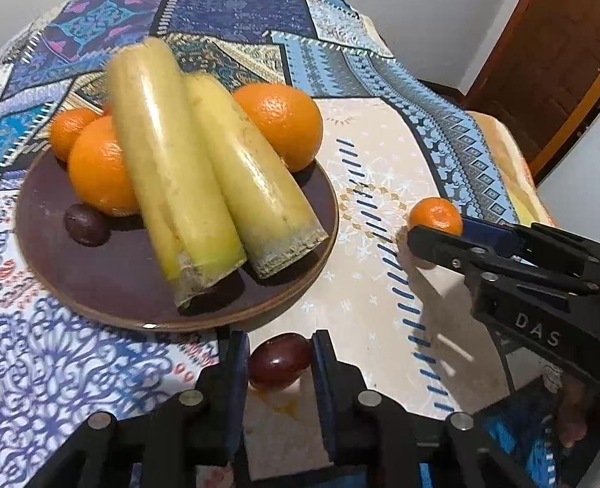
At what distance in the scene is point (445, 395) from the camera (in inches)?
5.44

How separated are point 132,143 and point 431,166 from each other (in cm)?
21.9

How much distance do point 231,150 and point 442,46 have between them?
209.1cm

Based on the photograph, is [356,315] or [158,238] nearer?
[158,238]

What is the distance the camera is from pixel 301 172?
7.99 inches

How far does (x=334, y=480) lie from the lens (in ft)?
0.333

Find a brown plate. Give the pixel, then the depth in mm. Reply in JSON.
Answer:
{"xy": [47, 259], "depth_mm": 105}

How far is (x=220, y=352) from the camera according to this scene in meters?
0.125

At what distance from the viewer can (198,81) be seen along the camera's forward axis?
0.130 metres

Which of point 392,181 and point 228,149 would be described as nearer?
point 228,149

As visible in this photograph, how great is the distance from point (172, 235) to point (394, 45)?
1899 millimetres

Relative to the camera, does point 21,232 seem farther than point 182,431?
Yes

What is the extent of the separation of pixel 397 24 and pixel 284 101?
5.674ft

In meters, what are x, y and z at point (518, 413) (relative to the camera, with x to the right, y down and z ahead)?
(0.143, 0.104, 0.137)

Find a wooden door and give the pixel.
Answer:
[555,40]

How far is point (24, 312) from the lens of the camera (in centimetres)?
10.3

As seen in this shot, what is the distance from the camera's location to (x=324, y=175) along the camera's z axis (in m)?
0.204

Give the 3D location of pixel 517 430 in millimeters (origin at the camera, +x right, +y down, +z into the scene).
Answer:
(139, 113, 129)

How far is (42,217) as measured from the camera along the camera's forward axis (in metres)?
0.119

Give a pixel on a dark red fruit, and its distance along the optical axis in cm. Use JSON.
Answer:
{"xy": [85, 225], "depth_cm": 12.7}
